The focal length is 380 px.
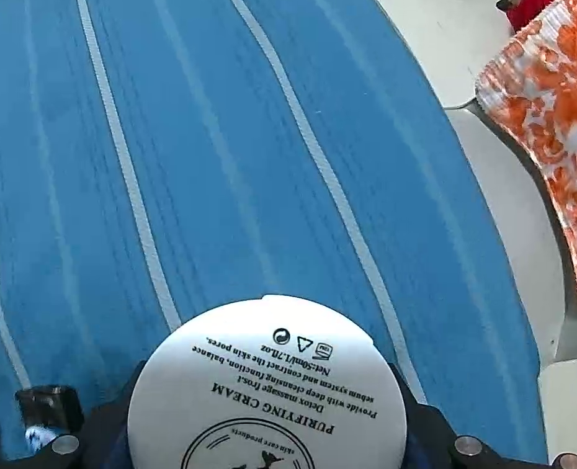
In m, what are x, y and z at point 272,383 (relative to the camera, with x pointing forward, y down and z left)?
(0.083, 0.034, 0.003)

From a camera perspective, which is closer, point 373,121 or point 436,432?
point 436,432

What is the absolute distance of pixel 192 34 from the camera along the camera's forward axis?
0.473 feet

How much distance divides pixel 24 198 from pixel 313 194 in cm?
11.2

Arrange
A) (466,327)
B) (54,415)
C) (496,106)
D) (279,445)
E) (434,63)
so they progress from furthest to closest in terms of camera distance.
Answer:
(434,63) > (496,106) > (466,327) > (54,415) > (279,445)

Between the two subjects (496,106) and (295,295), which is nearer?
(295,295)

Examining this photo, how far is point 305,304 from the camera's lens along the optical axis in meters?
0.091

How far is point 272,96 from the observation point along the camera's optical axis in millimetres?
138

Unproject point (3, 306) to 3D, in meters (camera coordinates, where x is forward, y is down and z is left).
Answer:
(0.114, 0.025, 0.109)

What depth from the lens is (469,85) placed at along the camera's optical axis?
3.317 ft

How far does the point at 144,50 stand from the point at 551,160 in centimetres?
50.4

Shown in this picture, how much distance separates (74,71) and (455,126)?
473mm

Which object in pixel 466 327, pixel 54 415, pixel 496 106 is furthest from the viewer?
pixel 496 106

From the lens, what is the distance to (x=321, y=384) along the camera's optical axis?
8.4 cm

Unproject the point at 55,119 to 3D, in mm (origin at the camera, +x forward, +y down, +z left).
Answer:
(133, -50, 95)

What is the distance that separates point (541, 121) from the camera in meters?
0.407

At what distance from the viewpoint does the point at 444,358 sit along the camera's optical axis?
12.0 cm

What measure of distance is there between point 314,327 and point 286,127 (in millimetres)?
77

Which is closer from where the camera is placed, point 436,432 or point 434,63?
point 436,432

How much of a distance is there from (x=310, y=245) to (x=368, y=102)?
0.203 ft

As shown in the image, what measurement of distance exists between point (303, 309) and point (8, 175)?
0.432 feet

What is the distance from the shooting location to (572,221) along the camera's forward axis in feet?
1.361

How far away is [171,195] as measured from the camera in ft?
0.418
